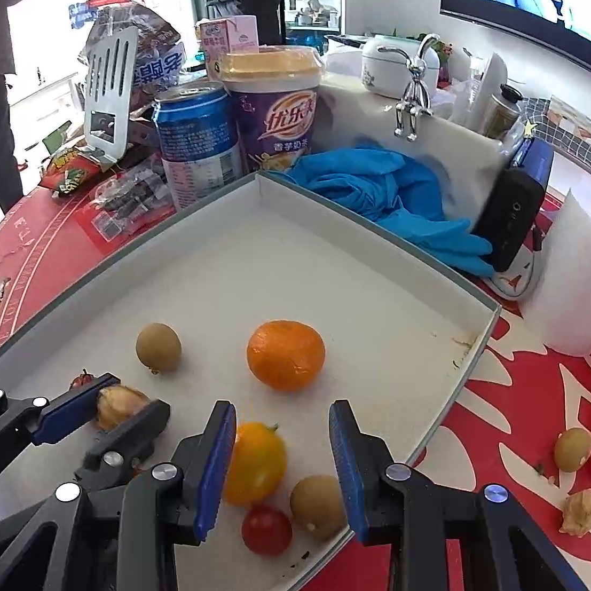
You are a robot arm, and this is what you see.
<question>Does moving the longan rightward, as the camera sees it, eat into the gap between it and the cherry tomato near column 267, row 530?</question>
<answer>Yes.</answer>
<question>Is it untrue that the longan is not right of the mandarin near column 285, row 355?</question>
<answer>No.</answer>
